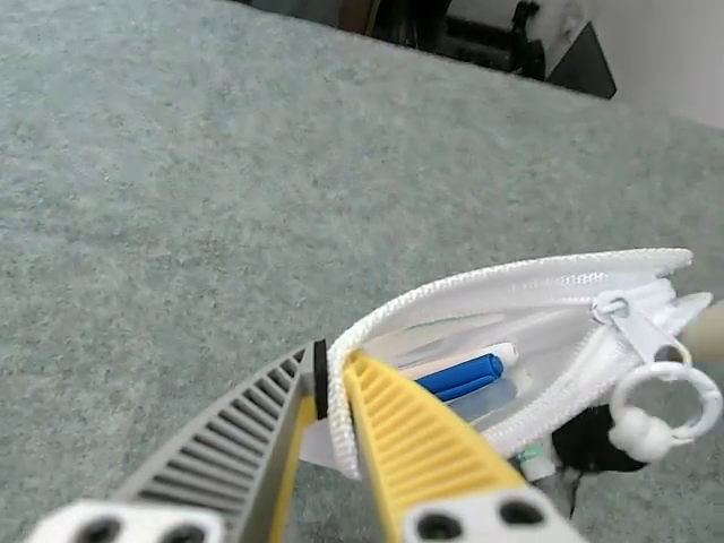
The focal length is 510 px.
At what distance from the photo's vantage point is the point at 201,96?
0.427 meters

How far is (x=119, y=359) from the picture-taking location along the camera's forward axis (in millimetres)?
307

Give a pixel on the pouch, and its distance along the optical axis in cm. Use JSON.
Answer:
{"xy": [533, 307], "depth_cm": 17.4}

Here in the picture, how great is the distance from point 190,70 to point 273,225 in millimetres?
169

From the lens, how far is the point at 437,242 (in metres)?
0.407

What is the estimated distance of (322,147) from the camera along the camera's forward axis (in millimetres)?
431

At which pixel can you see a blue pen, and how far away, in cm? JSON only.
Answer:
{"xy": [457, 375], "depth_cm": 16.7}

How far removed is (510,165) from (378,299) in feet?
0.665

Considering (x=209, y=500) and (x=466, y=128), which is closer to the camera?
(x=209, y=500)

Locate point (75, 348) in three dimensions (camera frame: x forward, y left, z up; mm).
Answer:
(304, 162, -49)

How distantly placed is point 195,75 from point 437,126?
0.719ft

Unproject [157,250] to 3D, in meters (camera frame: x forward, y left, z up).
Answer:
(0.348, 0.130, 0.010)

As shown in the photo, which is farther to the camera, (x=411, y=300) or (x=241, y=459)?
(x=411, y=300)

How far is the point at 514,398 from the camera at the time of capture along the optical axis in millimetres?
173

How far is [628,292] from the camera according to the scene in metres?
0.175

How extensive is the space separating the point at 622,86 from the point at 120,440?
1302 millimetres

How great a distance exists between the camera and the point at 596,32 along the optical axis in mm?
1307

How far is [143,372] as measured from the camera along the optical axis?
30.6 cm

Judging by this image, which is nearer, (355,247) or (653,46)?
(355,247)
